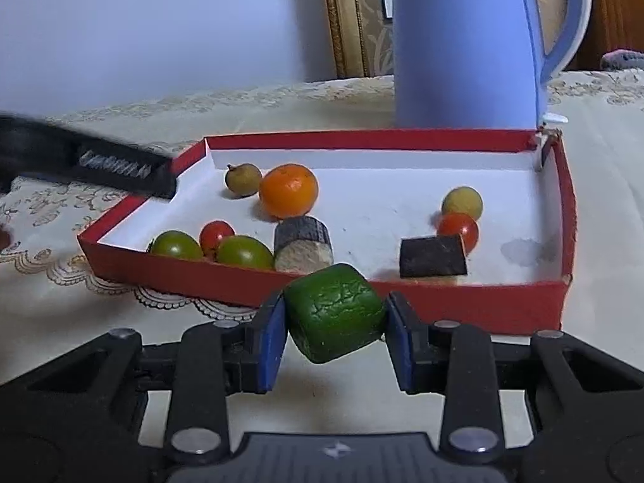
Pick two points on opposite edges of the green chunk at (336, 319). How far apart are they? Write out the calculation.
Physical span ≈ 2.6 cm
Edge pixels: (317, 271), (350, 352)
Span in pixels = sqrt((350 - 317)^2 + (352 - 271)^2) = 87 px
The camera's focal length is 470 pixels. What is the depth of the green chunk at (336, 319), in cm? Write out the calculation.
Distance = focal length * physical span / span in pixels = 470 * 2.6 / 87 = 14.0 cm
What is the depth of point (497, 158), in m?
0.367
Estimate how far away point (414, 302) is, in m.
0.219
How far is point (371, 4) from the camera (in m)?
1.018
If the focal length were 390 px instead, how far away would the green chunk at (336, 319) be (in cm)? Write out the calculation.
Distance = focal length * physical span / span in pixels = 390 * 2.6 / 87 = 11.7 cm
